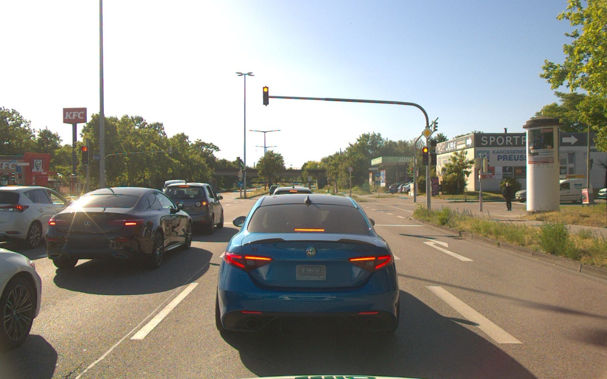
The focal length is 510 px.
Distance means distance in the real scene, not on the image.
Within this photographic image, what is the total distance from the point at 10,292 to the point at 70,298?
2.49 metres

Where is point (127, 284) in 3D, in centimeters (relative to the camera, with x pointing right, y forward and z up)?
(-283, 798, -146)

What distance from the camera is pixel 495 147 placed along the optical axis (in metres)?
55.6

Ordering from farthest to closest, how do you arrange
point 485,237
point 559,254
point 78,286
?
point 485,237, point 559,254, point 78,286

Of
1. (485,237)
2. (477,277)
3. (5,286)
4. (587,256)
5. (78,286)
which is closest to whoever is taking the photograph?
(5,286)

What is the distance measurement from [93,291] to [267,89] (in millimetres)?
17877

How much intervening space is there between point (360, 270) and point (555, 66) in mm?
24519

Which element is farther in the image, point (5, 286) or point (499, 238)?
point (499, 238)

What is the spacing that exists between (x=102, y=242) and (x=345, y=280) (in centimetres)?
538

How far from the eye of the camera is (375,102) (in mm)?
24787

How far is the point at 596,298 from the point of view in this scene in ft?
24.1

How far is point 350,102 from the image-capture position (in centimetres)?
2451

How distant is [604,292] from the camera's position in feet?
25.7

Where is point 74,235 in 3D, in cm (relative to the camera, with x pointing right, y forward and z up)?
(-385, 840, -77)

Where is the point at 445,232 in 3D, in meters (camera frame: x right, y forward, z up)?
(4.85, 18.01, -1.55)

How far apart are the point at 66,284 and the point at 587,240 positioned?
1124 centimetres

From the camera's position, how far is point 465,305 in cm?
676

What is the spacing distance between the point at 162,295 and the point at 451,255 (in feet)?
23.4

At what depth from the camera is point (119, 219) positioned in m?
8.48

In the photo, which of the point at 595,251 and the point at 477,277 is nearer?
the point at 477,277

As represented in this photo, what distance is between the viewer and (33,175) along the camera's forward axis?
74341 millimetres

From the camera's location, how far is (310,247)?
14.9 ft

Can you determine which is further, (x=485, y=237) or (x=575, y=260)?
(x=485, y=237)
